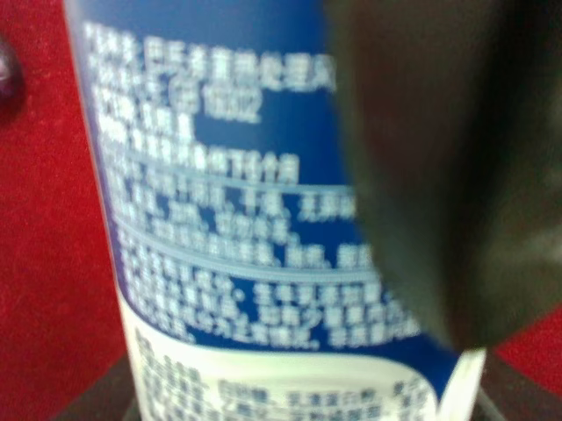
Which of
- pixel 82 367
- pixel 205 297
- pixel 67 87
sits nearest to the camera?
pixel 205 297

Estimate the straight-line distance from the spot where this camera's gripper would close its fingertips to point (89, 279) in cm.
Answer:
27.9

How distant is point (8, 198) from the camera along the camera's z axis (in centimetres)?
38.2

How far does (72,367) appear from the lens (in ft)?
1.176

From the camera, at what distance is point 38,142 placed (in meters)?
0.383

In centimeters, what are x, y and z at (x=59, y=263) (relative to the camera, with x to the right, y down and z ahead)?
(-15.3, 3.5, 36.9)

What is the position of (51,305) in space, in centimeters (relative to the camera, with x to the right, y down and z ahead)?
(-15.7, 6.4, 36.6)

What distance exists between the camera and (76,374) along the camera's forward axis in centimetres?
35.7

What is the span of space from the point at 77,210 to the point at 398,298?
0.345m

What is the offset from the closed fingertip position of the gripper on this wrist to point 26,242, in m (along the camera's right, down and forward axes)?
(-0.182, -0.007, 0.255)

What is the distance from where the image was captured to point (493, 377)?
0.080 meters

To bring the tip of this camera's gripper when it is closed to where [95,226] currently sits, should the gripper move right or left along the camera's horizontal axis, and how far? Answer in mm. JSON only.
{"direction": "left", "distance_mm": 132}

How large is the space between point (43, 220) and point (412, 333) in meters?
0.359

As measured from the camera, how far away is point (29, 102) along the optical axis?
389 mm

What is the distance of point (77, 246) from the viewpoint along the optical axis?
36.8cm

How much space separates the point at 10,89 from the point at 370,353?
383mm

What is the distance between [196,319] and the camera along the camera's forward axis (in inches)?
2.53

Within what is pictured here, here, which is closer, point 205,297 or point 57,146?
point 205,297

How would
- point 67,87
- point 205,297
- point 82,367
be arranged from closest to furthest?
point 205,297, point 82,367, point 67,87

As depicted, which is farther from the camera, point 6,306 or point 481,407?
point 6,306

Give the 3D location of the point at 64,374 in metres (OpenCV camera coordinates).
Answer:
(-0.146, 0.108, 0.359)

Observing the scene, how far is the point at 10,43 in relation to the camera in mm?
398

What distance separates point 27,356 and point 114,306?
0.070 m

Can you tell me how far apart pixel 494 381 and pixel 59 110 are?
0.372 m

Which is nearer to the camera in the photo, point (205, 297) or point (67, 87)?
point (205, 297)

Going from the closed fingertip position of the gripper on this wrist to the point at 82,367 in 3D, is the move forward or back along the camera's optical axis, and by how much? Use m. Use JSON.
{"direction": "forward", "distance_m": 0.237}
